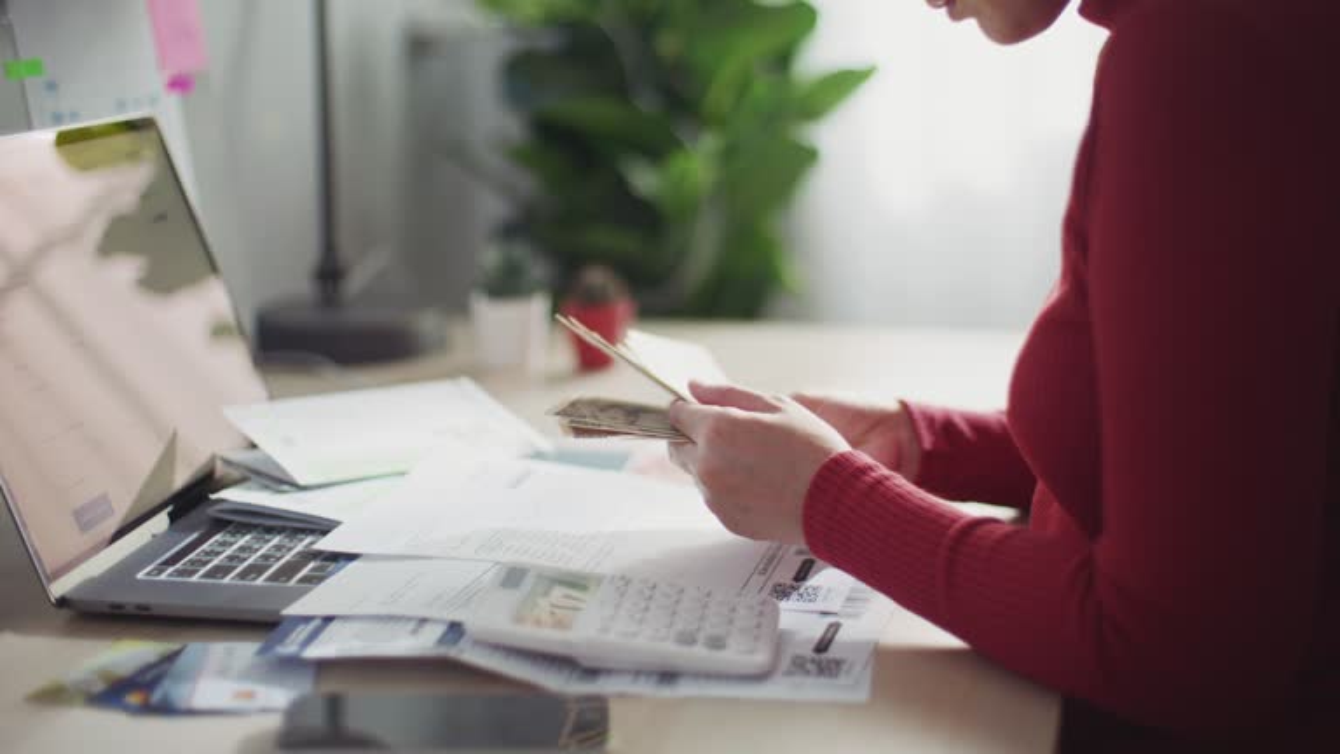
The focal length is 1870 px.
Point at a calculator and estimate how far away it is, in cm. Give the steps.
Pixel: (627, 622)
Endpoints: (477, 604), (777, 639)
Size in pixels = √((777 - 477)² + (639 - 604)²) = 302 px
True size ≈ 15.7 cm
Distance from the camera = focal length · true size / size in pixels = 1870 · 15.7 / 302 = 97.2 cm
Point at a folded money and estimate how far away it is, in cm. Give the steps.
Pixel: (615, 419)
Endpoints: (548, 412), (686, 438)
Size in pixels = √((686 - 548)² + (438 - 412)²) = 140 px
True size ≈ 8.2 cm
Distance from the camera = focal length · true size / size in pixels = 1870 · 8.2 / 140 = 109.5 cm
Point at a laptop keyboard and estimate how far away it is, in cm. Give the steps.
Pixel: (248, 557)
Endpoints: (140, 571), (351, 555)
Size in pixels = √((351 - 140)² + (571 - 555)²) = 212 px
True size ≈ 12.2 cm
Distance from the camera = focal length · true size / size in pixels = 1870 · 12.2 / 212 = 107.6 cm
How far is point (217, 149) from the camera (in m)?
1.575
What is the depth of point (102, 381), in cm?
111.7
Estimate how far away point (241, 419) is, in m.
1.244
